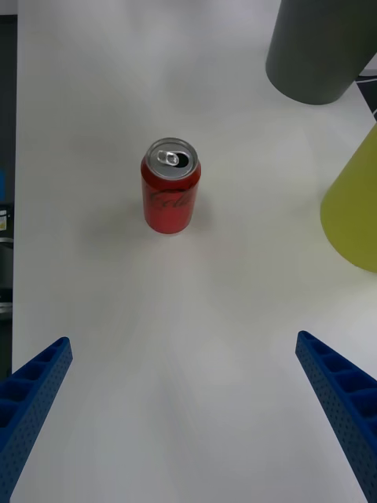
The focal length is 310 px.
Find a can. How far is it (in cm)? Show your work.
Pixel: (170, 177)
Endpoints: (142, 185), (197, 185)
Size in the image = 197 - 142 = 55 px
Actual size ≈ 5.9 cm
Depth = focal length × actual size / size in the image = 310 × 5.9 / 55 = 33.3 cm
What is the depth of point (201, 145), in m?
0.489
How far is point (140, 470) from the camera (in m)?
0.311
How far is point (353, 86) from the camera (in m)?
0.578
